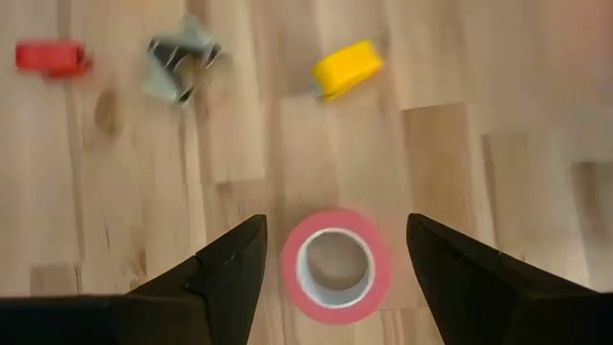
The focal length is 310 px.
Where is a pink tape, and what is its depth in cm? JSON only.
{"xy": [337, 307], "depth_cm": 16.7}
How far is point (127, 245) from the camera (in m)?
0.210
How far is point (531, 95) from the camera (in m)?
0.184
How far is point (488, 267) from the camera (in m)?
0.067
